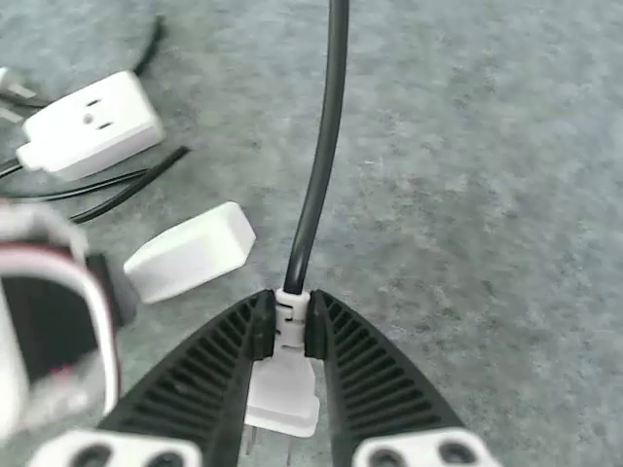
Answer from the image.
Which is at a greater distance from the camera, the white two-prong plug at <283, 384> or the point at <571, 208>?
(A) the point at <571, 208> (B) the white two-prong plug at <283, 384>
A
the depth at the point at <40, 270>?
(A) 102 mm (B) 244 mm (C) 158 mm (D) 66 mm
A
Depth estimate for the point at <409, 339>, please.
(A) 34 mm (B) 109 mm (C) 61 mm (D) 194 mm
D
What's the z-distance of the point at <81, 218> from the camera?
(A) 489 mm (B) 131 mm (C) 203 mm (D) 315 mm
C
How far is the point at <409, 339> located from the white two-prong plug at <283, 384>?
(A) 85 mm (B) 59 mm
A
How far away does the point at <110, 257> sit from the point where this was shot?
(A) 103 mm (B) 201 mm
B
